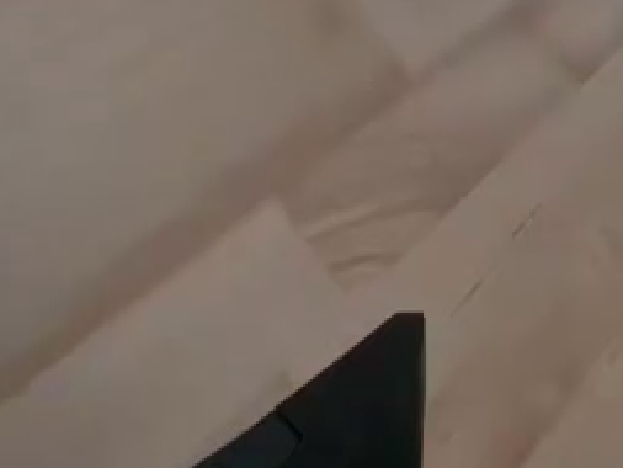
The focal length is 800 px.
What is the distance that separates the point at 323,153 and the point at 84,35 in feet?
0.28

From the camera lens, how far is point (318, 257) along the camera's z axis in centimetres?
28.4

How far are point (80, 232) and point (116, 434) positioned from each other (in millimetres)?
60

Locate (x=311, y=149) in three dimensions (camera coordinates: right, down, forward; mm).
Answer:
(1, -30, 289)

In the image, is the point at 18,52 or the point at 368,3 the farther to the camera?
the point at 368,3

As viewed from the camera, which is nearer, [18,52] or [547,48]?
[18,52]

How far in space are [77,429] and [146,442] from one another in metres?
0.02

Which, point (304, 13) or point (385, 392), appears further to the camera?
point (304, 13)

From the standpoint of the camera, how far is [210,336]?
0.863 feet

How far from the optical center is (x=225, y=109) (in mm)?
278

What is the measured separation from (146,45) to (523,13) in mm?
169

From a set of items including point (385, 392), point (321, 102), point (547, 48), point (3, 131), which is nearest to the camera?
point (385, 392)

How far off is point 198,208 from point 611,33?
0.746ft

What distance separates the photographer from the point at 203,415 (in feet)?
0.85

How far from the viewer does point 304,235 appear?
283 mm

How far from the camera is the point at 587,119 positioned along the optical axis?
352 millimetres

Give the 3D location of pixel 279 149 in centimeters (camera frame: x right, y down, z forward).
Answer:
(-1.0, -3.0, 28.4)

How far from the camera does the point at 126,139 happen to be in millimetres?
263

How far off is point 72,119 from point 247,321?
0.268 feet

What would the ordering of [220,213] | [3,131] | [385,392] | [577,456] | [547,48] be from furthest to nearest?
[547,48], [577,456], [220,213], [3,131], [385,392]

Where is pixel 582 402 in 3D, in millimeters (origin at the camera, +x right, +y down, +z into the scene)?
(114, 72, 324)

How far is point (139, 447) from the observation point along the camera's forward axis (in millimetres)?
249

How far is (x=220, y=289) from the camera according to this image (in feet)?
0.88
